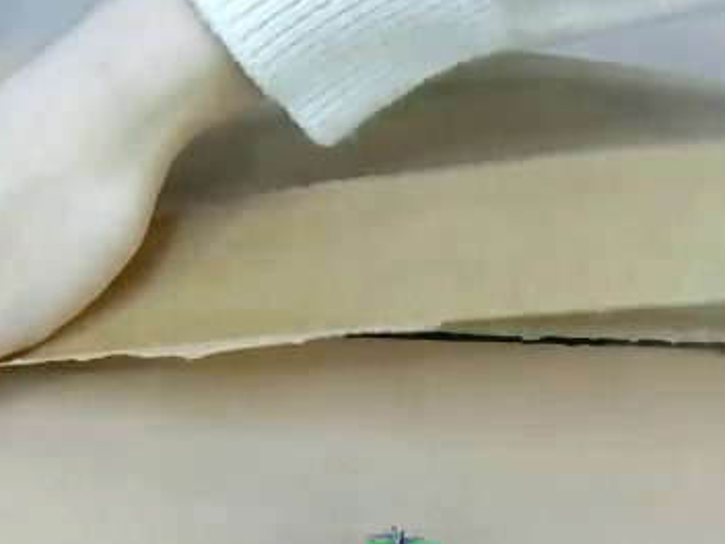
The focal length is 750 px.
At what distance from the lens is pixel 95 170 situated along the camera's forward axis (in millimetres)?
183

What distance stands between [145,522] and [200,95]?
105 mm

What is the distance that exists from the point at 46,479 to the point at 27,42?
347mm

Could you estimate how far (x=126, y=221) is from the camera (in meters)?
0.19

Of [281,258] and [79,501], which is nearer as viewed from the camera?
[79,501]

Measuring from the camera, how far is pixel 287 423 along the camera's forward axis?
180mm

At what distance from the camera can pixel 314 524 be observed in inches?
6.40

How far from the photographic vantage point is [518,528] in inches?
6.43

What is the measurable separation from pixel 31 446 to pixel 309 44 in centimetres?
12.2

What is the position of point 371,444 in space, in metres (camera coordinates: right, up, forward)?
(0.002, -0.041, 0.175)

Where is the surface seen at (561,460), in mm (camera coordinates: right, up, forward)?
(49, -46, 175)

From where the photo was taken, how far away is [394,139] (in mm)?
312

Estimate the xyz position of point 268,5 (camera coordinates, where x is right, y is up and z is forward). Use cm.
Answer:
(-2.2, 6.5, 17.3)

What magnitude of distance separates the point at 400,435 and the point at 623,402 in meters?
0.06

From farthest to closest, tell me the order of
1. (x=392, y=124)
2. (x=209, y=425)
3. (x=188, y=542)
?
(x=392, y=124)
(x=209, y=425)
(x=188, y=542)

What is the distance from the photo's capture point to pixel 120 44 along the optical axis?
0.582ft

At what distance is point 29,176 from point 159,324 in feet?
0.17

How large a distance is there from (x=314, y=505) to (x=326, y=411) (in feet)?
0.09

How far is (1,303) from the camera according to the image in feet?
0.60

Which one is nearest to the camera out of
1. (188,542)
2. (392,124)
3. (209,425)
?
(188,542)

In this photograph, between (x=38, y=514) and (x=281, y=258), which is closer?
(x=38, y=514)

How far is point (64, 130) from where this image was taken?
179 mm
